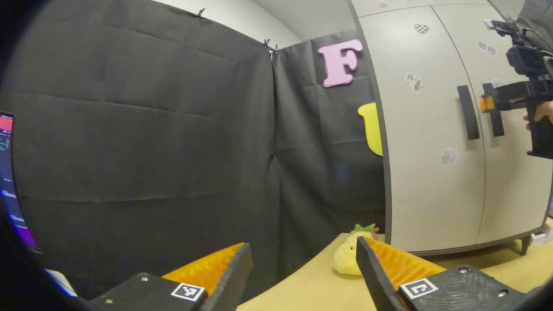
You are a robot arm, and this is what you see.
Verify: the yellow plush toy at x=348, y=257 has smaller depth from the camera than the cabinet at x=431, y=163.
No

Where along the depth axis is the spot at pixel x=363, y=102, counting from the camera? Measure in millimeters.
1099 mm, roughly.

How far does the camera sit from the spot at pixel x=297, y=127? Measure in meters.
The spot at pixel x=297, y=127 sits about 1.306 m away.

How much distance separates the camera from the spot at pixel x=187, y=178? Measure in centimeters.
I'd estimate 89.9 cm.

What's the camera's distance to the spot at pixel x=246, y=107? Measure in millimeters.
I'd estimate 1236 mm.

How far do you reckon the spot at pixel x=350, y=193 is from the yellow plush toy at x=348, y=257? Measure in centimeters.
I'd say 58.7 cm.

